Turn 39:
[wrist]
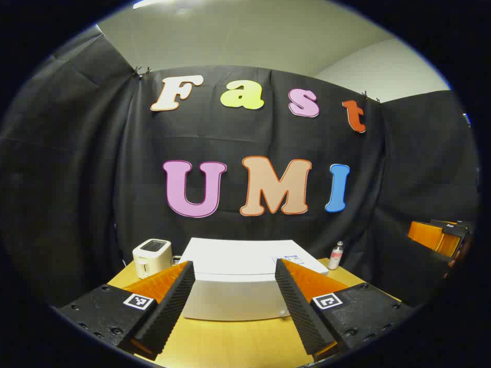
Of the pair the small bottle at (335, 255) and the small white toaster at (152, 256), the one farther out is the small bottle.
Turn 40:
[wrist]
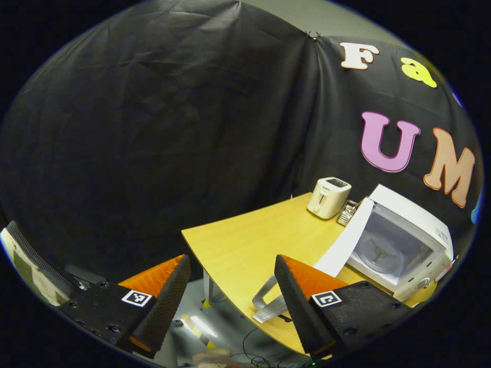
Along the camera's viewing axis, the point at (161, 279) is 8.7 centimeters out.
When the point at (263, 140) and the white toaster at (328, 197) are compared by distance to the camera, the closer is the white toaster at (328, 197).
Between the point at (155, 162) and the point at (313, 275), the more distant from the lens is the point at (155, 162).
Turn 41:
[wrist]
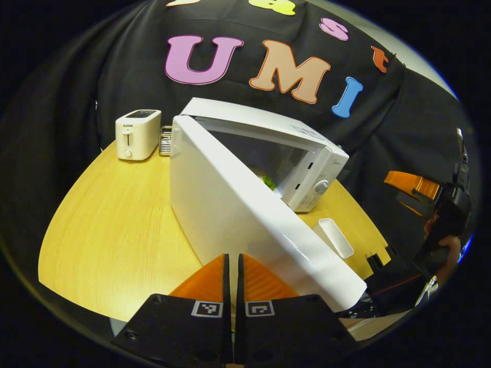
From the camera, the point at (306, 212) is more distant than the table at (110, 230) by 26.4 centimeters.
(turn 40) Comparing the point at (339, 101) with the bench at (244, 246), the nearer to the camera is the bench at (244, 246).
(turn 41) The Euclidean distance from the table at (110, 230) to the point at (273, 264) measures 33.8 centimeters.
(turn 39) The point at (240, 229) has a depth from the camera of 75.3 centimeters.
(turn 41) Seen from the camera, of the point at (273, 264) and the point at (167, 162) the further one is the point at (167, 162).
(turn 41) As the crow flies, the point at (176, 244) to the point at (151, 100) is 68.2 centimeters.
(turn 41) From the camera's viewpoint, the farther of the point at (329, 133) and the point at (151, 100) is the point at (329, 133).
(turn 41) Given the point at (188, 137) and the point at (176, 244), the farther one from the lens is the point at (176, 244).
